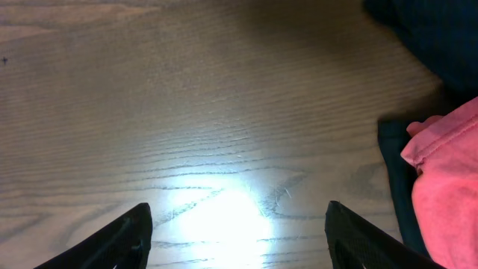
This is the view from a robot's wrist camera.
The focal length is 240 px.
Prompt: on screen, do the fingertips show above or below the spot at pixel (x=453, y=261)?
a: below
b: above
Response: b

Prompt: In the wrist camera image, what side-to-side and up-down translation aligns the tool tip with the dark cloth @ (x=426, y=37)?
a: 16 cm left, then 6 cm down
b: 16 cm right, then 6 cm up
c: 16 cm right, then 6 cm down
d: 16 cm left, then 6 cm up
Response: b

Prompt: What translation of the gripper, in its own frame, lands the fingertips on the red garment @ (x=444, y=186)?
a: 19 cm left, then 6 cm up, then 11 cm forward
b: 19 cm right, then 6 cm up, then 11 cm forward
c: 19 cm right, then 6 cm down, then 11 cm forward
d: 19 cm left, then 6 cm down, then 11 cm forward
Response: c

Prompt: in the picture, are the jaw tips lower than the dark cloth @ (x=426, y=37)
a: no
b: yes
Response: b

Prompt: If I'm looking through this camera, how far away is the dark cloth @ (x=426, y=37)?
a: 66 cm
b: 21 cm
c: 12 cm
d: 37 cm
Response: b

